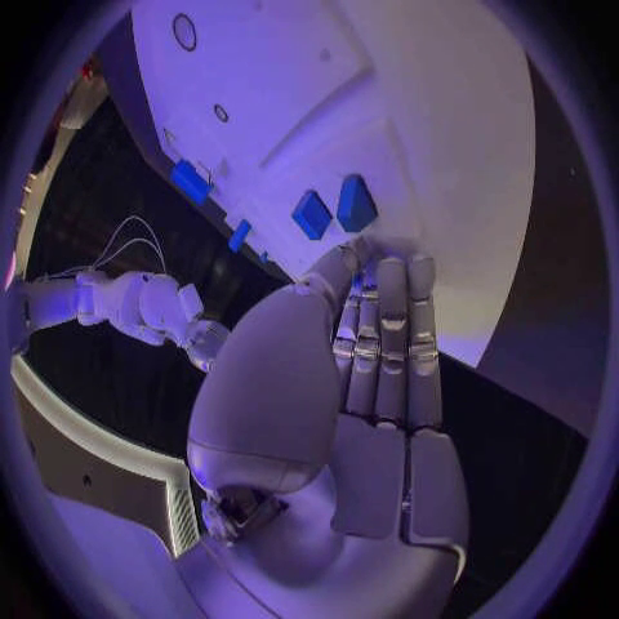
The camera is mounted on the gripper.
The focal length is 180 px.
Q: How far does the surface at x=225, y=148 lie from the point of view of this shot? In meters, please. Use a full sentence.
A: In this image, the depth of the surface at x=225, y=148 is roughly 0.12 meters.
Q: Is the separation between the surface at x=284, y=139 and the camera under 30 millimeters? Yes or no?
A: No.
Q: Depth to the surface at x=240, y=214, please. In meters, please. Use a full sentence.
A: The camera is separated from the surface at x=240, y=214 by 0.23 meters.
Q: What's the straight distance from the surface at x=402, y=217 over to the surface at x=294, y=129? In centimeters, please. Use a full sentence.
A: distance from the surface at x=402, y=217 to the surface at x=294, y=129 is roughly 6 centimeters
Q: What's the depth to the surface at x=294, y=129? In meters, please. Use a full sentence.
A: Seen from the camera, the surface at x=294, y=129 lies at a depth of 0.07 meters.
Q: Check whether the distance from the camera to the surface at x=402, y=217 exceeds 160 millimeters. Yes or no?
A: No.
